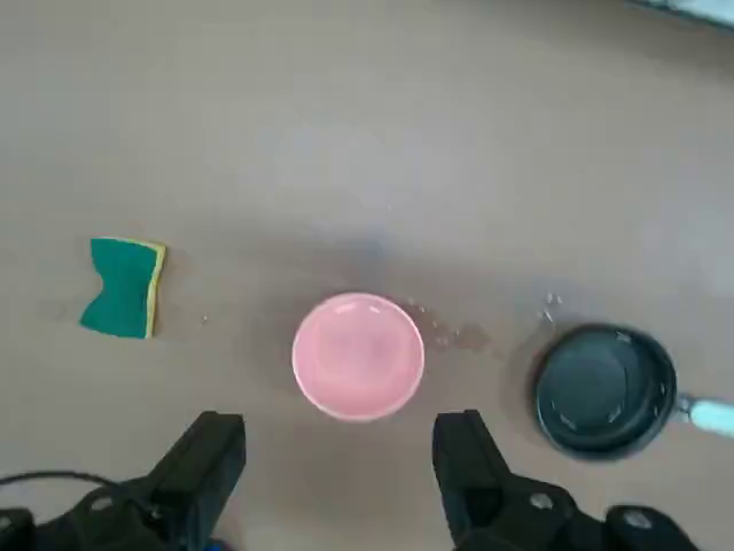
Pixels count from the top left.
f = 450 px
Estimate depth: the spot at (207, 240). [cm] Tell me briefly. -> Close to 47.9 cm.
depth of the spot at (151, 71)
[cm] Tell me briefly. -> About 44.8 cm from the camera.
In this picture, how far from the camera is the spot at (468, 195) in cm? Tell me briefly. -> 47.7 cm or so.
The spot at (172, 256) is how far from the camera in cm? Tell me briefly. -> Roughly 48.1 cm.
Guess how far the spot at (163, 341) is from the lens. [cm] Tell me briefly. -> Maybe 49.8 cm.
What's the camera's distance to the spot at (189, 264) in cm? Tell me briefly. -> 48.3 cm, roughly.
